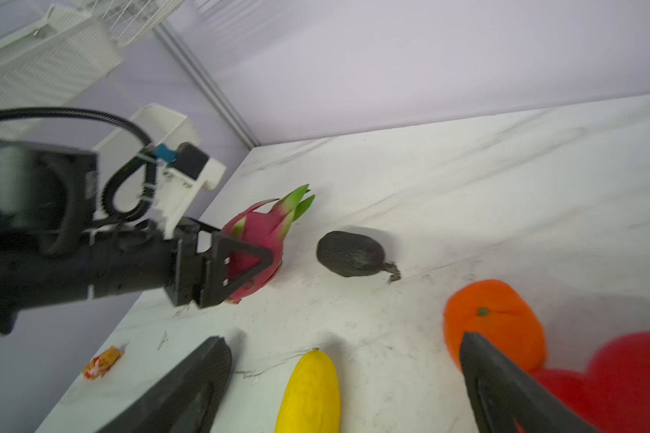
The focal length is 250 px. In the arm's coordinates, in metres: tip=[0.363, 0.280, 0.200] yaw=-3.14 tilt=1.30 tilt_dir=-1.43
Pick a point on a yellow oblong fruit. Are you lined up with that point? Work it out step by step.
Yellow oblong fruit: pixel (309, 412)
Going straight down, the gripper lands at: (435, 417)
Gap right in the image ≈ -0.095 m
Gap up in the image ≈ 0.005 m
Image right, in the arm's axes = (cos(yaw), sin(yaw)) = (cos(-3.14), sin(-3.14)) = (-1.000, -0.002)
Image up, in the arm's axes = (-sin(yaw), cos(yaw)) = (0.002, -1.000)
Move = gap right × image right + gap up × image up = -0.095 × (-1.000, -0.002) + 0.005 × (0.002, -1.000) = (0.095, -0.005) m
Target = tip + move = (0.363, 0.280) + (0.095, -0.005) = (0.458, 0.275) m
Length of the move = √(0.095² + (-0.005)²) = 0.095 m
Lined up (within 0.02 m)? 0.095 ≥ 0.02, so no
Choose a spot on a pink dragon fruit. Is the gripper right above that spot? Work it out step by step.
Pink dragon fruit: pixel (258, 228)
Going straight down, the gripper lands at: (435, 417)
Gap right in the image ≈ -0.152 m
Gap up in the image ≈ 0.174 m
Image right, in the arm's axes = (cos(yaw), sin(yaw)) = (cos(-3.14), sin(-3.14)) = (-1.000, -0.002)
Image up, in the arm's axes = (-sin(yaw), cos(yaw)) = (0.002, -1.000)
Move = gap right × image right + gap up × image up = -0.152 × (-1.000, -0.002) + 0.174 × (0.002, -1.000) = (0.152, -0.174) m
Target = tip + move = (0.363, 0.280) + (0.152, -0.174) = (0.515, 0.106) m
Length of the move = √(0.152² + (-0.174)²) = 0.231 m
Lined up (within 0.02 m)? 0.231 ≥ 0.02, so no
